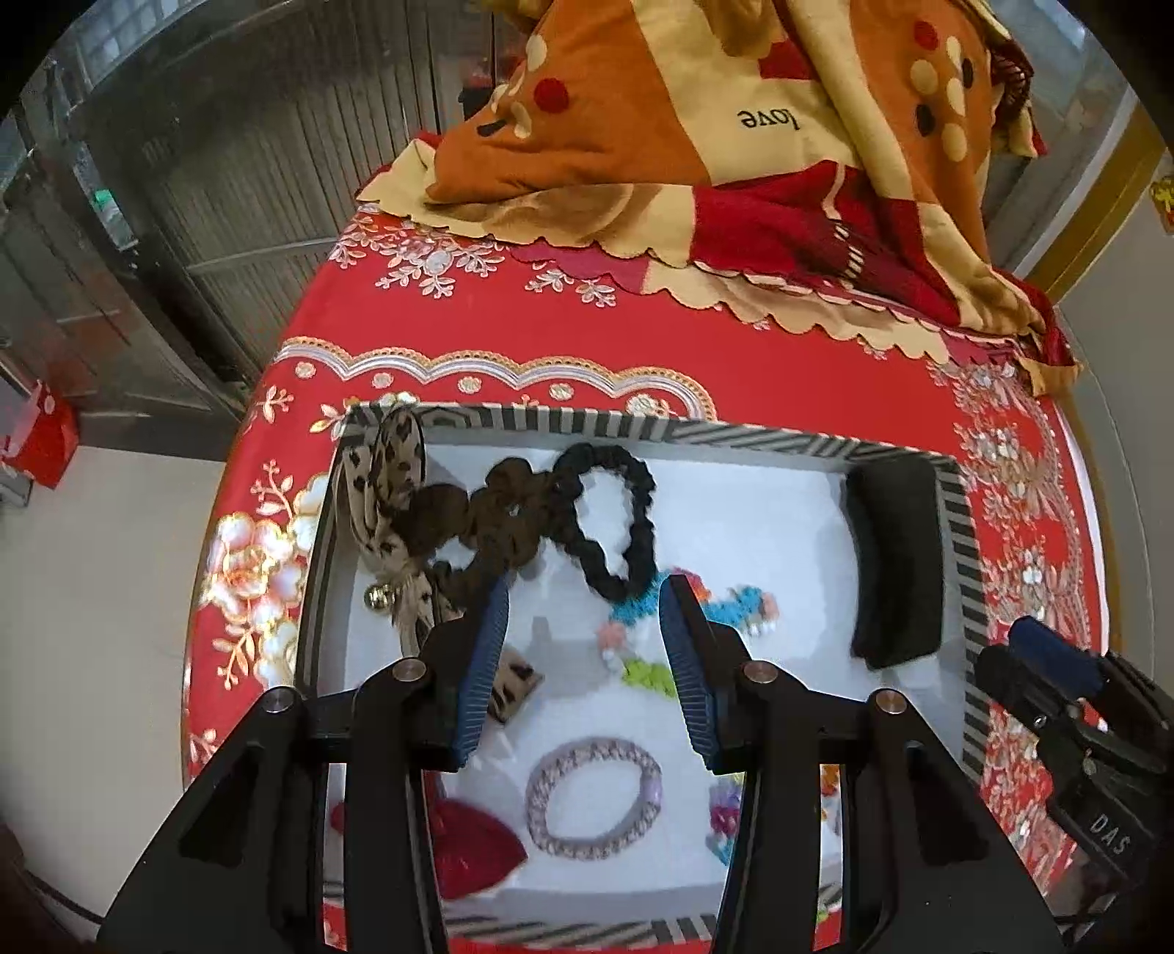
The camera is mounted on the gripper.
Is the black scrunchie at (580, 459) more than 1.1 inches wide, edge to edge?
Yes
Give the depth of the black scrunchie at (580, 459) relative to the camera. Tell me briefly.
Approximately 7.9 inches.
